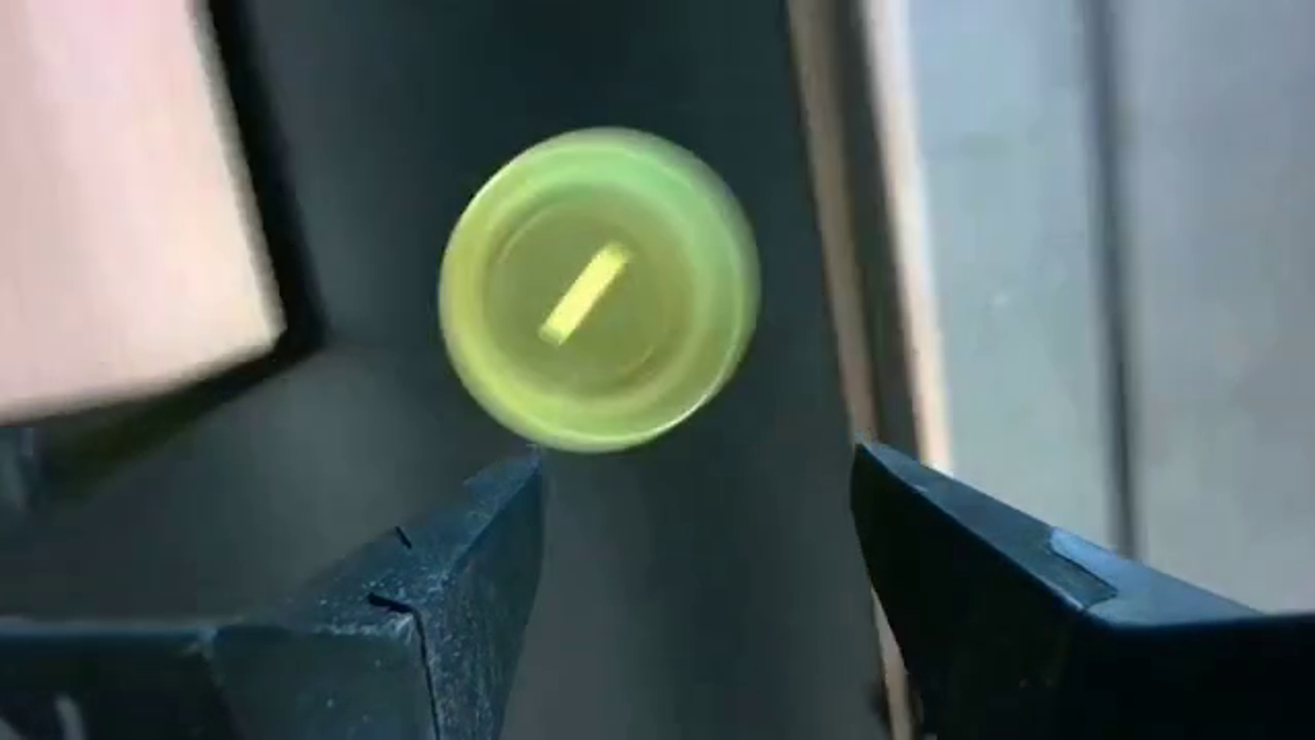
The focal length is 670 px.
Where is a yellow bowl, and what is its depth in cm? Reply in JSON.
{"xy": [600, 260], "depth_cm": 29.4}
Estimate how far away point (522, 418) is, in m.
0.265
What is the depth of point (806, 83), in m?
0.313
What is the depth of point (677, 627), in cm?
32.4
